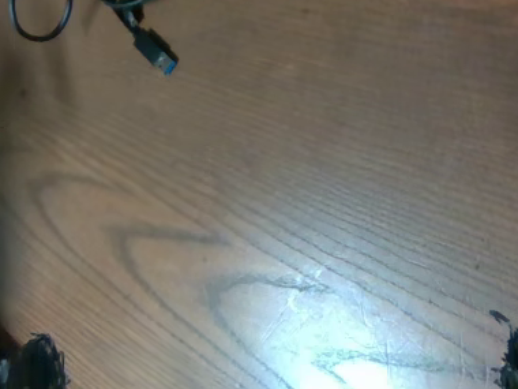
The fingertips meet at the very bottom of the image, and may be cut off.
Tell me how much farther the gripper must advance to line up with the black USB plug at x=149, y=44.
Approx. 281 mm.
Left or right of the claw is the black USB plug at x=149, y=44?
Left.
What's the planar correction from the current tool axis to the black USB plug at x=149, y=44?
Left 96 mm; up 50 mm.
